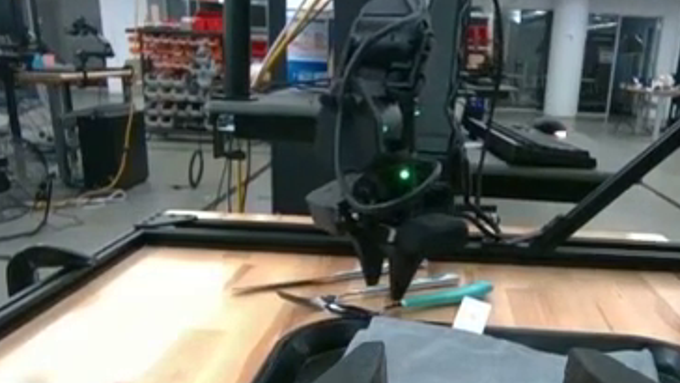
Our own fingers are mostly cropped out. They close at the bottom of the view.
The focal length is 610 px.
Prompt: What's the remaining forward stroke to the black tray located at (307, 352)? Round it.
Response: 37 centimeters

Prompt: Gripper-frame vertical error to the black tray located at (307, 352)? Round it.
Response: Down by 20 centimeters

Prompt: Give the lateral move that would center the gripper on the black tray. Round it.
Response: Left by 11 centimeters

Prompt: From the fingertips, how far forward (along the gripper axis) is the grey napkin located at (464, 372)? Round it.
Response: 32 centimeters

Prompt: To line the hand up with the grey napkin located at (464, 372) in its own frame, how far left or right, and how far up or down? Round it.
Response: Right by 2 centimeters, down by 19 centimeters

